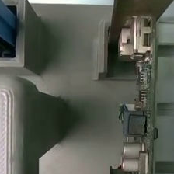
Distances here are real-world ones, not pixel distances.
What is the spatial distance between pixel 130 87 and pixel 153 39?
0.088 meters

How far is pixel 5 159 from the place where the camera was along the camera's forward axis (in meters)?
0.062

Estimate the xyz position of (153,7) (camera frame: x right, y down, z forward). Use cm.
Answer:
(2.3, -2.7, 10.6)

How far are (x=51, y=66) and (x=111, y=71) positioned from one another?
40mm

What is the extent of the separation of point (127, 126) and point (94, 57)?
0.275 feet

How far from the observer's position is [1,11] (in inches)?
5.74

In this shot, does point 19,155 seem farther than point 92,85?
No

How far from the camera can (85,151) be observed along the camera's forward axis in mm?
201

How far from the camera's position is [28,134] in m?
0.067

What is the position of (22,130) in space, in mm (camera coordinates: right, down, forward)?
(-13, 9, 65)

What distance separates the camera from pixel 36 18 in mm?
189

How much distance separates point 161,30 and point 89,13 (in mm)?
50

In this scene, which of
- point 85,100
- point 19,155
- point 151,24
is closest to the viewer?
point 19,155

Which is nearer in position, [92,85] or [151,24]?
[151,24]

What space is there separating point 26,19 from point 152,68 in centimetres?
8.3

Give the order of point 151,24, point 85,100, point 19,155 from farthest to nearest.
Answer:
1. point 85,100
2. point 151,24
3. point 19,155

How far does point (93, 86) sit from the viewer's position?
8.00 inches

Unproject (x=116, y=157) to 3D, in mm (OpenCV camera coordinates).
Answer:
(19, 47, 199)

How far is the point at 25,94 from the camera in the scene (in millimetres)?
67

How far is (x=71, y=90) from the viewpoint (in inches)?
8.02

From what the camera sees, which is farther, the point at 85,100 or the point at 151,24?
the point at 85,100

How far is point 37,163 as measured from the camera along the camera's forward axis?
0.246 feet

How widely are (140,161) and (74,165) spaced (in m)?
0.086
